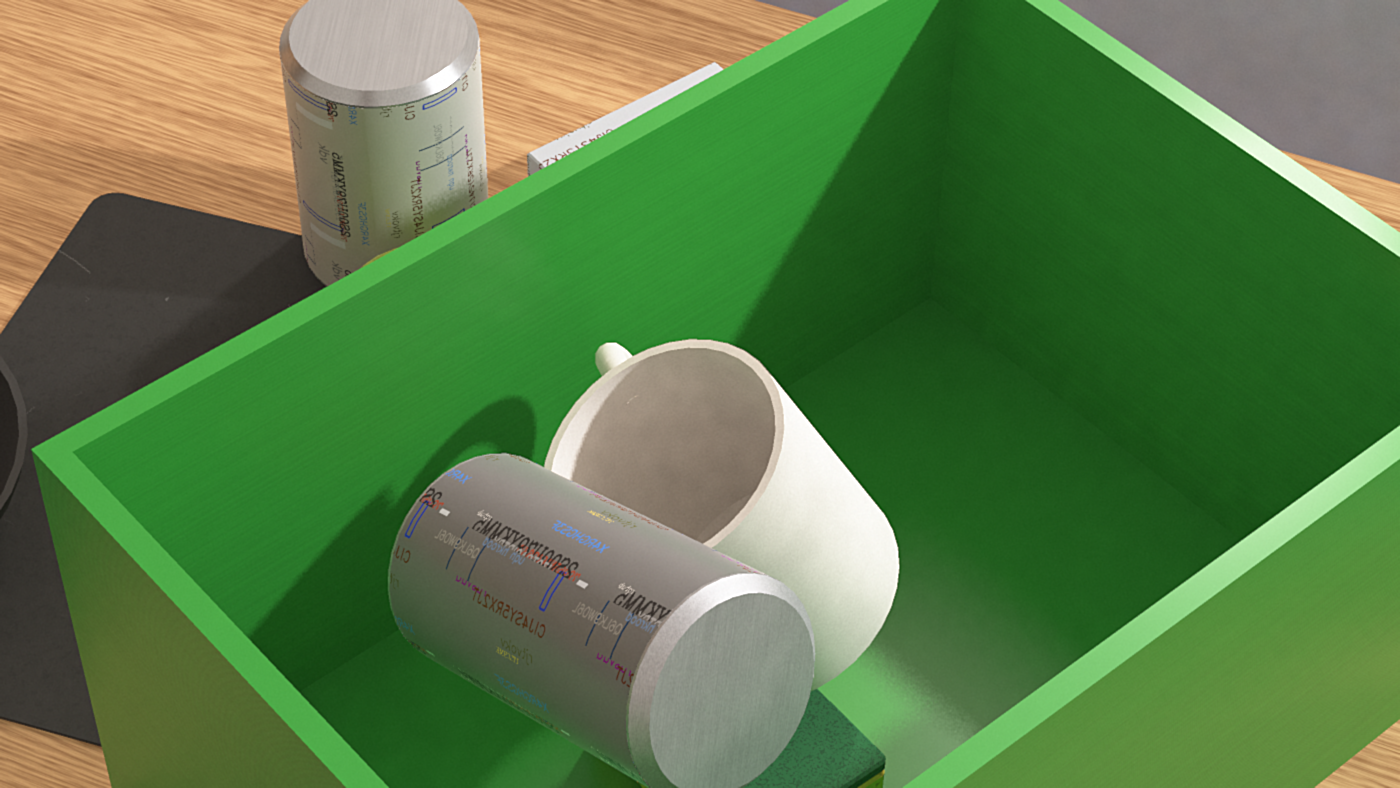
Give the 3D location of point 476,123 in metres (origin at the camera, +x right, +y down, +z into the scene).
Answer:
(-0.084, -0.102, 1.070)

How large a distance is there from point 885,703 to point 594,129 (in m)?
0.287

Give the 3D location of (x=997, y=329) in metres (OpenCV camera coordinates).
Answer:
(0.114, -0.025, 1.088)

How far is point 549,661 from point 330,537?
18.6 cm

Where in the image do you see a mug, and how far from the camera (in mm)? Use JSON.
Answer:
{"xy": [707, 462], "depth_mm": 946}

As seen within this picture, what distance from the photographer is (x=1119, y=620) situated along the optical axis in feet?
3.293

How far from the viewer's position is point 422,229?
3.536ft

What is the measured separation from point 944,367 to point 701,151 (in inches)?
7.03

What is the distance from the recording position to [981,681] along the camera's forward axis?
98.4cm

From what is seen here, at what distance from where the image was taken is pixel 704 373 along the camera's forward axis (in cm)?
90.6

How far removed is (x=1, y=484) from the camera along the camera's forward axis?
1011mm

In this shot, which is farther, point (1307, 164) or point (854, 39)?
point (1307, 164)

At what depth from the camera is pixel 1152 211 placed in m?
0.978

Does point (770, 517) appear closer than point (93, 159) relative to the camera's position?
Yes

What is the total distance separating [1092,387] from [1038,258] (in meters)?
0.054

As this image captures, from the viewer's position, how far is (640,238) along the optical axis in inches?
37.74

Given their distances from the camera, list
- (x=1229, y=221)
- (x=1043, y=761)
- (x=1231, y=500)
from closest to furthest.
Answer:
1. (x=1043, y=761)
2. (x=1229, y=221)
3. (x=1231, y=500)

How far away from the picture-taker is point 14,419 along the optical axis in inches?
40.01
